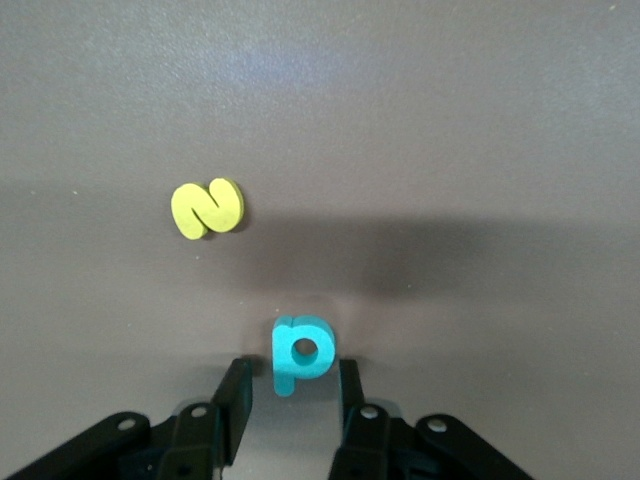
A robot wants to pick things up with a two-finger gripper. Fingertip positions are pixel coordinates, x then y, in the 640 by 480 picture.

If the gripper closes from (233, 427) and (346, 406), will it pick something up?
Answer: No

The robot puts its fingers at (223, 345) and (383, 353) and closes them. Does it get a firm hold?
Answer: Yes

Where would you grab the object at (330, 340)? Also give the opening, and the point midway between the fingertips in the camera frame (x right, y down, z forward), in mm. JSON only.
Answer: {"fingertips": [[247, 352], [361, 352]], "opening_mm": 47, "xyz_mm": [-7, 45, 158]}

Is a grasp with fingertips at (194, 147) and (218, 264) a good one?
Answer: Yes

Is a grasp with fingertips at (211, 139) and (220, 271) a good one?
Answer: Yes

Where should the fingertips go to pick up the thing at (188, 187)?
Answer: [[181, 151], [240, 256]]

